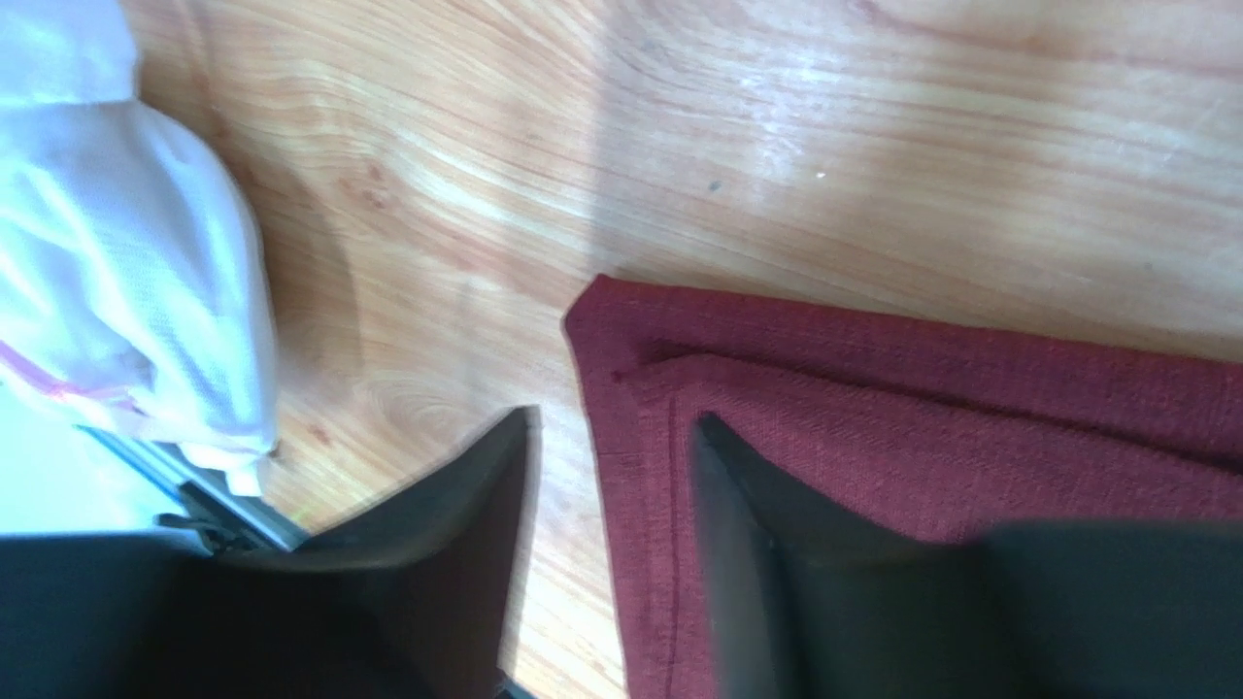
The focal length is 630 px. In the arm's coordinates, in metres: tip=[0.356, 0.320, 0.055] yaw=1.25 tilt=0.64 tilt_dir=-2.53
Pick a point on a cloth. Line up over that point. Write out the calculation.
Cloth: pixel (959, 428)
Going straight down, the gripper lands at: (659, 371)
Gap right in the image ≈ 0.072 m
Gap up in the image ≈ 0.004 m
Image right, in the arm's axes = (cos(yaw), sin(yaw)) = (cos(1.25), sin(1.25)) = (0.315, 0.949)
Image up, in the arm's axes = (-sin(yaw), cos(yaw)) = (-0.949, 0.315)
Move = gap right × image right + gap up × image up = 0.072 × (0.315, 0.949) + 0.004 × (-0.949, 0.315) = (0.019, 0.070) m
New position = tip + move = (0.356, 0.320) + (0.019, 0.070) = (0.375, 0.390) m
Length of the move = √(0.019² + 0.070²) = 0.073 m
Lined up to begin with (within 0.02 m)? 0.073 ≥ 0.02, so no
